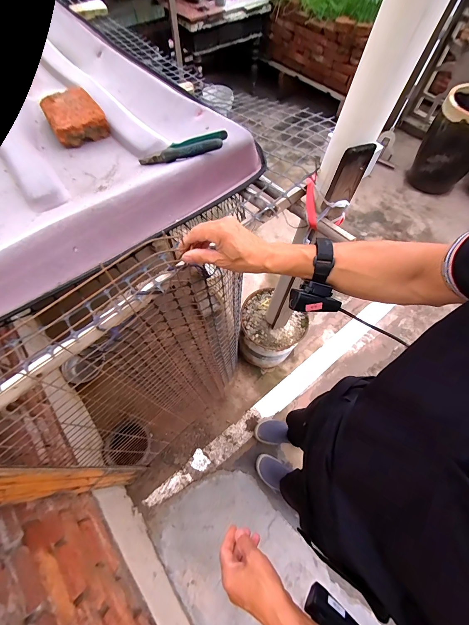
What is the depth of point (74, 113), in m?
0.64
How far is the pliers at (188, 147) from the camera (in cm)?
53.1
